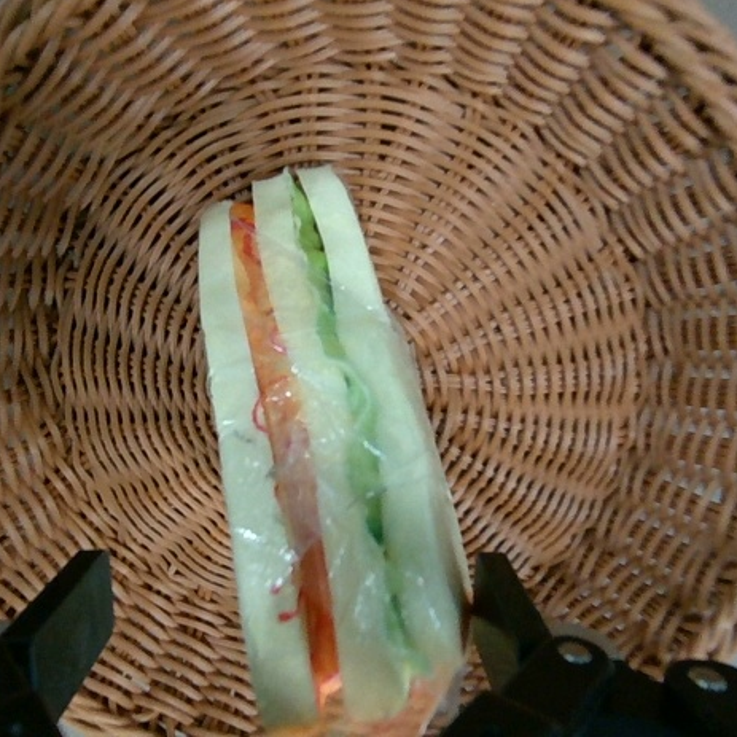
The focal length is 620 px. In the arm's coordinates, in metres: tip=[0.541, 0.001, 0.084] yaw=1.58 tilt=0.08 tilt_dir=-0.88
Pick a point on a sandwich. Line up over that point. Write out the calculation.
Sandwich: at (315, 516)
Going straight down, the gripper lands at: (297, 560)
Offset right in the image ≈ 0.007 m
Offset up in the image ≈ 0.023 m
Image right, in the arm's axes = (cos(yaw), sin(yaw)) = (cos(1.58), sin(1.58)) = (-0.009, 1.000)
Image up, in the arm's axes = (-sin(yaw), cos(yaw)) = (-1.000, -0.009)
Move = offset right × image right + offset up × image up = 0.007 × (-0.009, 1.000) + 0.023 × (-1.000, -0.009) = (-0.023, 0.007) m
New position = tip + move = (0.541, 0.001) + (-0.023, 0.007) = (0.518, 0.008) m
Distance to move = √((-0.023)² + 0.007²) = 0.024 m
Lined up before the move (within 0.02 m)? 0.024 ≥ 0.02, so no
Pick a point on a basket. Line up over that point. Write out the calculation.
Basket: at (626, 292)
Going straight down, the gripper lands at: (297, 560)
Offset right in the image ≈ 0.107 m
Offset up in the image ≈ 0.064 m
Image right, in the arm's axes = (cos(yaw), sin(yaw)) = (cos(1.58), sin(1.58)) = (-0.009, 1.000)
Image up, in the arm's axes = (-sin(yaw), cos(yaw)) = (-1.000, -0.009)
Move = offset right × image right + offset up × image up = 0.107 × (-0.009, 1.000) + 0.064 × (-1.000, -0.009) = (-0.065, 0.106) m
New position = tip + move = (0.541, 0.001) + (-0.065, 0.106) = (0.476, 0.107) m
Distance to move = √((-0.065)² + 0.106²) = 0.124 m
Lined up before the move (within 0.02 m)? 0.124 ≥ 0.02, so no
